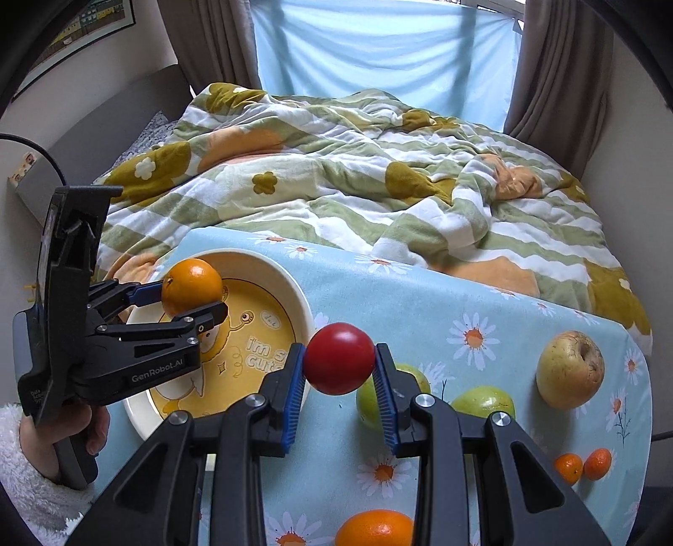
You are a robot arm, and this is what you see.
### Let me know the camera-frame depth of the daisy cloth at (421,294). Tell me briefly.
It's about 0.238 metres away.

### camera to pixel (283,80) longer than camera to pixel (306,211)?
yes

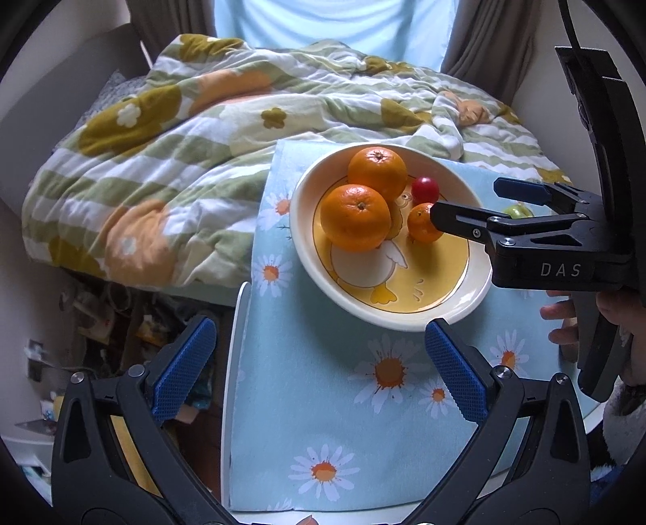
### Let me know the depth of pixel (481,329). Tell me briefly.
It's about 0.194 metres away.

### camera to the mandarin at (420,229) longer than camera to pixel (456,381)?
yes

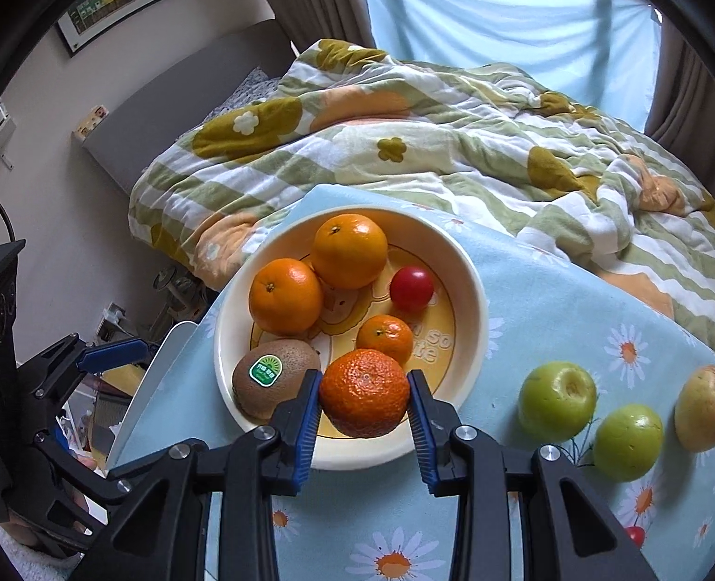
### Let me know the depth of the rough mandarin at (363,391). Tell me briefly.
It's about 0.100 metres away.

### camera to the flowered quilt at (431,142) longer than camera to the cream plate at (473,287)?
yes

